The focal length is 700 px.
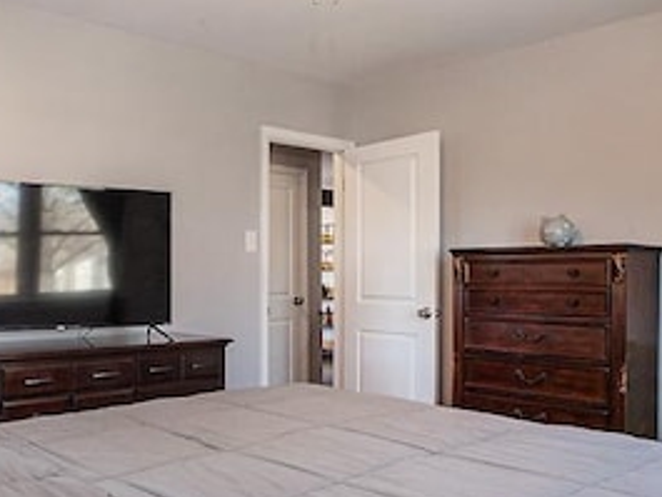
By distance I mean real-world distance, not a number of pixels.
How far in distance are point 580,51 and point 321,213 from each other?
2.43 m

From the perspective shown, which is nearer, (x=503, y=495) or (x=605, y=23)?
(x=503, y=495)

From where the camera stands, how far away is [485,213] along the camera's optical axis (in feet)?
15.8

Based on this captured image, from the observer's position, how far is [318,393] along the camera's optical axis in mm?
2507

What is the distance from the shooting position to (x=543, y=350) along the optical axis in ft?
13.2

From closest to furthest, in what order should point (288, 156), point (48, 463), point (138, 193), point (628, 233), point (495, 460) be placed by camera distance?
point (48, 463), point (495, 460), point (138, 193), point (628, 233), point (288, 156)

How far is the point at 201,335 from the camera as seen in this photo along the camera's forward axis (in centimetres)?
415

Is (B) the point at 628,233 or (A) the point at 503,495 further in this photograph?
(B) the point at 628,233

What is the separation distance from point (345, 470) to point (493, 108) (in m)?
3.63

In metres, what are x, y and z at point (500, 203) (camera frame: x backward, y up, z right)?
(-4.76, 0.27, 0.98)

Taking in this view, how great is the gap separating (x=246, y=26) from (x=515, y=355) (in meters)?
2.35

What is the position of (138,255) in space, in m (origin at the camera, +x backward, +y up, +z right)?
(-3.63, -0.04, -1.04)

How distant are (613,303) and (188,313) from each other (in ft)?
7.34

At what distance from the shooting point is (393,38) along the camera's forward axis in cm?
445

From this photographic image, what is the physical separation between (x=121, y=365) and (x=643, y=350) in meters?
2.66

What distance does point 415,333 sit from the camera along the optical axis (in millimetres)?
4791

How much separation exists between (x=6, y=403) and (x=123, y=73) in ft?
6.70

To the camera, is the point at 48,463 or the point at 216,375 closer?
the point at 48,463

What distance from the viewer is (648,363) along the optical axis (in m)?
4.09

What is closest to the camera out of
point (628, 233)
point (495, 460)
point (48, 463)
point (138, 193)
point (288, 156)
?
point (48, 463)

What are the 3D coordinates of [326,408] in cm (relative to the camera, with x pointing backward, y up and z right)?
(-225, -51, -3)

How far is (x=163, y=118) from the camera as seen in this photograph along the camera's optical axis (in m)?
4.15

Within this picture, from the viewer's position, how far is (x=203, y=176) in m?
4.37
